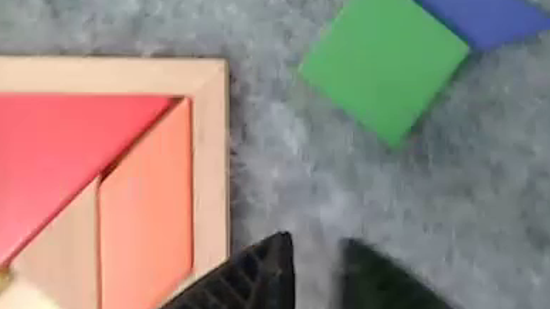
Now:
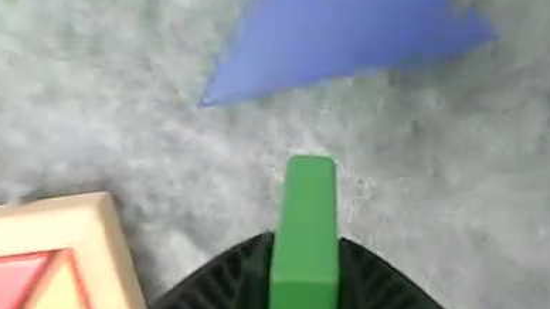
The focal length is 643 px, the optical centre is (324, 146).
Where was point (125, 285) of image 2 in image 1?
[225, 144]
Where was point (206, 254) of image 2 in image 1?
[294, 135]
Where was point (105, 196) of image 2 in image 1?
[227, 63]
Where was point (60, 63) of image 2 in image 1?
out of view
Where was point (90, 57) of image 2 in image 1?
out of view
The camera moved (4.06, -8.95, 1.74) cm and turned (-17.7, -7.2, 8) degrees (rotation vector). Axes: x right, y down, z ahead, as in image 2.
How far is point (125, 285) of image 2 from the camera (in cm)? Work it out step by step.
Match in image 1: (225, 144)
Lens distortion: small
Corrected for the turn = (225, 144) rotated by (17.7, 7.2, -8) degrees = (291, -51)
Disparity in y = -51 − 285 = -336 px
Pixels from centre = -51 − 146 = -197 px
Depth = (focal length × move down − pixels from centre × move ahead) ÷ disparity = (643 × (-8.95) − (-197) × 1.74) ÷ (-336) = (-5754.85 − (-342.78)) ÷ (-336) = -5412.07 ÷ (-336) = 16.1 cm
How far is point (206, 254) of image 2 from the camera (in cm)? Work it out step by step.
Match in image 1: (294, 135)
Lens distortion: small
Corrected for the turn = (294, 135) rotated by (17.7, 7.2, -8) degrees = (360, -72)
Disparity in y = -72 − 254 = -326 px
Pixels from centre = -72 − 146 = -218 px
Depth = (focal length × move down − pixels from centre × move ahead) ÷ disparity = (643 × (-8.95) − (-218) × 1.74) ÷ (-326) = (-5754.85 − (-379.32)) ÷ (-326) = -5375.53 ÷ (-326) = 16.5 cm
